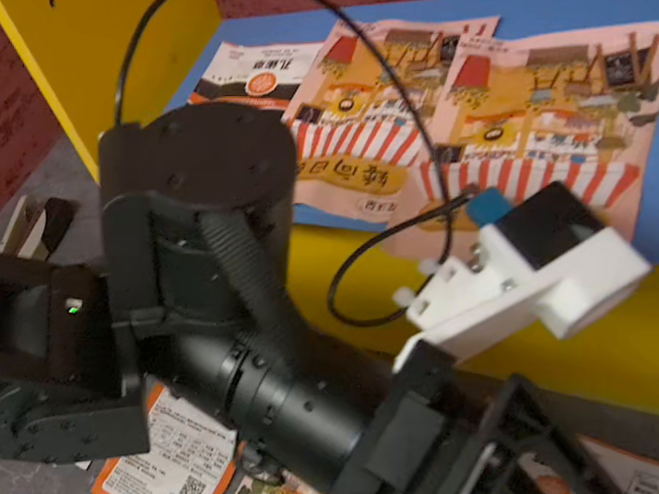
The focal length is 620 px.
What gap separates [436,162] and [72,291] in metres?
0.233

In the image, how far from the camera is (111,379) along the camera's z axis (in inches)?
9.24

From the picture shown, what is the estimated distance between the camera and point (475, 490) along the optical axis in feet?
0.644

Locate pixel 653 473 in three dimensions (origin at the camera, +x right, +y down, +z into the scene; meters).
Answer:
(0.181, 0.127, 0.411)

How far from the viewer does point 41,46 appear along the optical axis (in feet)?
1.322

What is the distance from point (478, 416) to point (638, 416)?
0.247 metres

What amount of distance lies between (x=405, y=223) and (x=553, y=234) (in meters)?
0.127

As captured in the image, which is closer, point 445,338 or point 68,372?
point 68,372

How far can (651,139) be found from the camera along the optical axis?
388 mm

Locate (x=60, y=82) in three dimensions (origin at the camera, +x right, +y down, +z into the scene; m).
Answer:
(-0.189, -0.108, 0.422)

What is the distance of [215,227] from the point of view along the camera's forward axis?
20.2 centimetres

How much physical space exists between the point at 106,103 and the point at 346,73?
0.579 feet

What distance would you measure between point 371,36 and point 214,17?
0.525ft

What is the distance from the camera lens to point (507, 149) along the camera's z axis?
1.322 ft

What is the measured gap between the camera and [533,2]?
1.608 ft

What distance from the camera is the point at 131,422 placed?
0.772 feet

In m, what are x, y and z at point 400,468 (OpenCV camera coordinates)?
(0.021, 0.066, 0.201)

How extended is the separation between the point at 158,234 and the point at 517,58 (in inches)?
12.17

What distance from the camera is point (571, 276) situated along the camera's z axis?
10.08 inches
